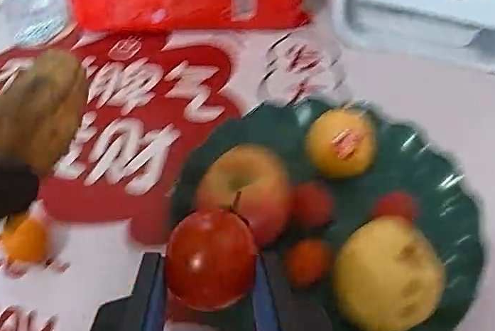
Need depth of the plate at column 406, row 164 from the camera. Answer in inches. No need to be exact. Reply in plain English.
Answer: The range from the camera to the plate at column 406, row 164 is 13 inches.
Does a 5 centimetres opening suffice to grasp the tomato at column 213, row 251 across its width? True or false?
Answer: True
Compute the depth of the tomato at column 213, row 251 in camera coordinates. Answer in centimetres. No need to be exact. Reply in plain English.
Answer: The tomato at column 213, row 251 is at a depth of 11 centimetres.
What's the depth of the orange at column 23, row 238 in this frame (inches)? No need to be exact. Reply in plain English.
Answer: The orange at column 23, row 238 appears at a camera distance of 11 inches.
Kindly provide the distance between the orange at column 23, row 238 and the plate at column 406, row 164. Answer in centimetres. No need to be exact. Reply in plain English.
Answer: A straight line from the orange at column 23, row 238 to the plate at column 406, row 164 would be 31 centimetres long.
